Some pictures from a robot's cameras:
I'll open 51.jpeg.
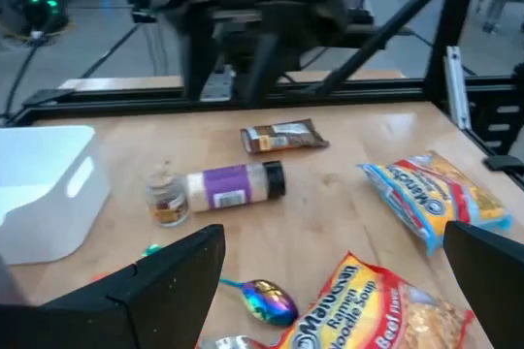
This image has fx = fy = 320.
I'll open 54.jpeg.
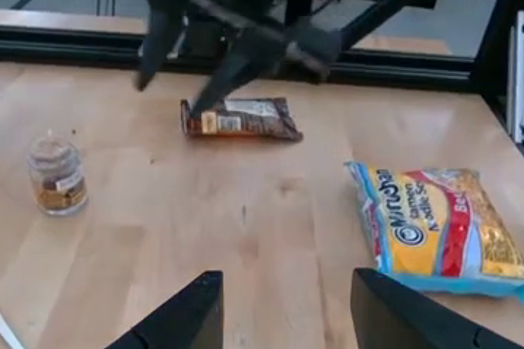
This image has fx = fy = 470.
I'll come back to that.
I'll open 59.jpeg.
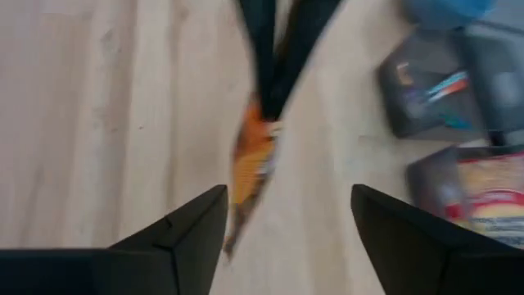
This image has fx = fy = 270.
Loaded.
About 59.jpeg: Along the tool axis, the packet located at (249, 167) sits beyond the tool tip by one inch.
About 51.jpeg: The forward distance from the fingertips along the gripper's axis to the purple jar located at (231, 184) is nine inches.
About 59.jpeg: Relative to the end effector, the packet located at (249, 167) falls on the left.
